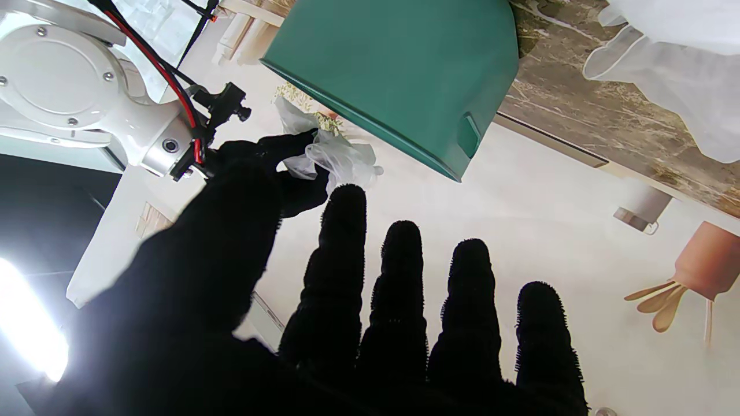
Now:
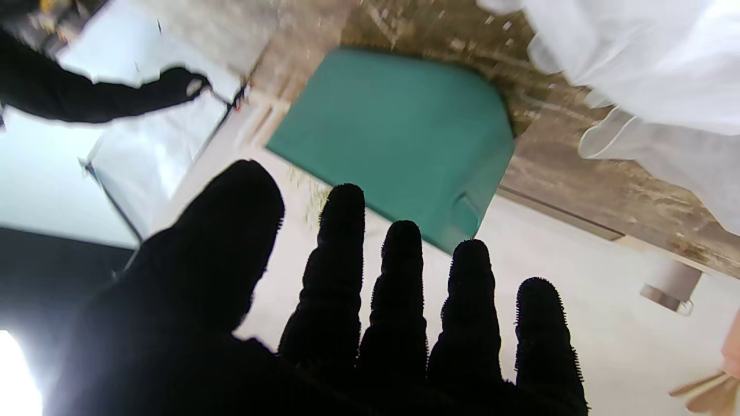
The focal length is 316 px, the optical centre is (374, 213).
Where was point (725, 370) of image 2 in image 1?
[675, 280]
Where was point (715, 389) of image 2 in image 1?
[663, 294]
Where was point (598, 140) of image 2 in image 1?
[603, 61]
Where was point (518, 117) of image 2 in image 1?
[527, 33]
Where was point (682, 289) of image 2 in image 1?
[651, 212]
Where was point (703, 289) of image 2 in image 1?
[670, 211]
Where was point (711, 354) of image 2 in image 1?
[666, 266]
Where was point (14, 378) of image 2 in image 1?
[17, 299]
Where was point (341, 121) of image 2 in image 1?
[345, 33]
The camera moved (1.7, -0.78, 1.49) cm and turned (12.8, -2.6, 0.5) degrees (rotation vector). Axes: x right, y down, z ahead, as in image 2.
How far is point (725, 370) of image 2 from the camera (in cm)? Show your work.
In image 1: (675, 280)
Lens distortion: too large to triangulate
Depth ≈ 40.2 cm
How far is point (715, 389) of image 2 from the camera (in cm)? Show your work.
In image 1: (663, 294)
Lens distortion: too large to triangulate
Depth ≈ 40.1 cm
